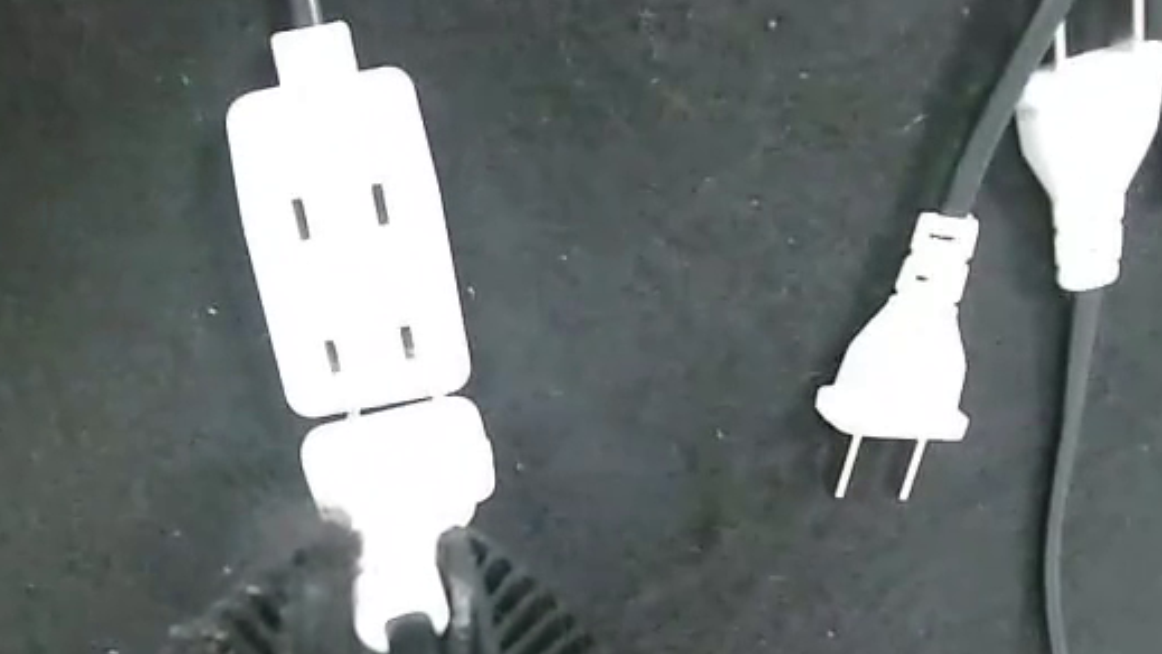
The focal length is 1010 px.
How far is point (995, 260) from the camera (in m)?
0.18
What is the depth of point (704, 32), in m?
0.16
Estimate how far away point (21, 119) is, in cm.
15.3
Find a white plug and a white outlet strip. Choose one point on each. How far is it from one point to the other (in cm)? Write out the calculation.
White plug: at (1086, 117), depth ≈ 16.0 cm
White outlet strip: at (334, 175), depth ≈ 14.5 cm
Offset across the image ≈ 11.7 cm
Depth offset = 16.0 - 14.5 = 1.5 cm
Total distance = sqrt(offset across the image^2 + depth offset^2) = sqrt(11.7^2 + 1.5^2) = 11.8 cm
